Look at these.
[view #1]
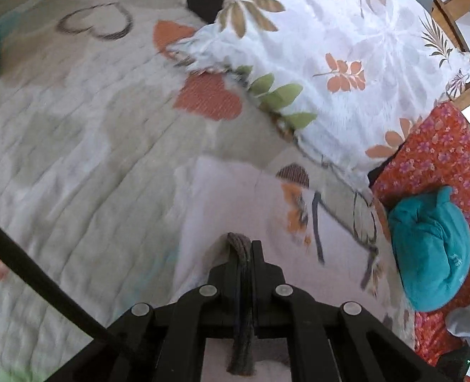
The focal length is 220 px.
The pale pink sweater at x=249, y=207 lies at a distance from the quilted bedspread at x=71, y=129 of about 18.6 cm.
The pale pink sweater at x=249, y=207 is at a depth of 22.1 cm.
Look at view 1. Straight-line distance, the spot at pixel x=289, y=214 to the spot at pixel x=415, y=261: 38.2 cm.
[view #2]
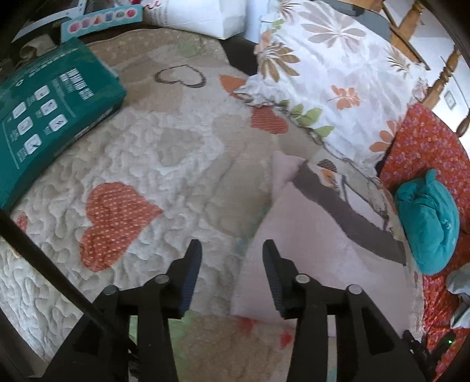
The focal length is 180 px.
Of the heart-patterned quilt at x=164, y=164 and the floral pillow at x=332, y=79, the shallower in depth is the heart-patterned quilt.
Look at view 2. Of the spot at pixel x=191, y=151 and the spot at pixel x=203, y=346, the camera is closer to the spot at pixel x=203, y=346.
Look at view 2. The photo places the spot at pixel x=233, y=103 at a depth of 31.2 cm.
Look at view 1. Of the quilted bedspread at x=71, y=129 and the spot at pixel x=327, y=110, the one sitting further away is the spot at pixel x=327, y=110.
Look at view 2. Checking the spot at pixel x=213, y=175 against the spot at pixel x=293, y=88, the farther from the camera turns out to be the spot at pixel x=293, y=88.
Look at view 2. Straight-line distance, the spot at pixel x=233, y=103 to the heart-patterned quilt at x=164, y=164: 19.6 cm.
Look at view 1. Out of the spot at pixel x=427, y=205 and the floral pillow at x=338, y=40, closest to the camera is the floral pillow at x=338, y=40.
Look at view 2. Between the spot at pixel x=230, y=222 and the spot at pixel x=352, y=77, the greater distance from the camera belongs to the spot at pixel x=352, y=77.
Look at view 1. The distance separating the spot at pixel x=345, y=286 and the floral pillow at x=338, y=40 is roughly 35.0 cm.
